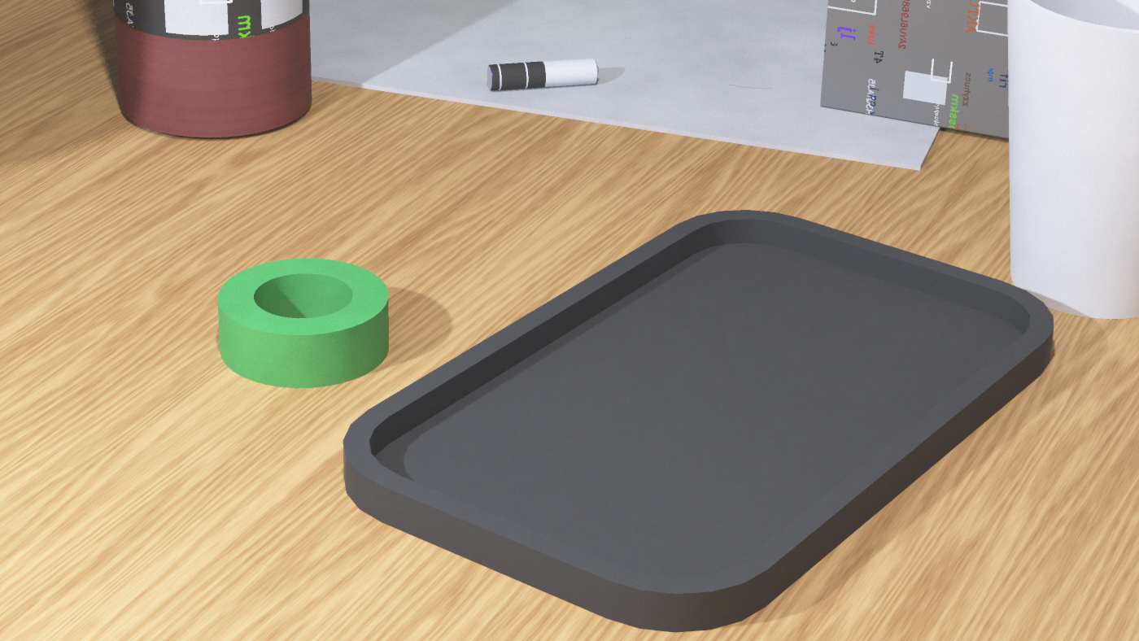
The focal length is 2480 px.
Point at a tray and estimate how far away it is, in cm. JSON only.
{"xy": [698, 416], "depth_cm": 77.0}
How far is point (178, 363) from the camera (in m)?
0.799
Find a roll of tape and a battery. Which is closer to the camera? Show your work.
Roll of tape: pixel (303, 322), depth ≈ 78.6 cm
Battery: pixel (542, 74), depth ≈ 100.3 cm
Comparison: 78.6 < 100.3
Closer: roll of tape
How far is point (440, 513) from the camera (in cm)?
70.1
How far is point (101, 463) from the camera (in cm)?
74.3
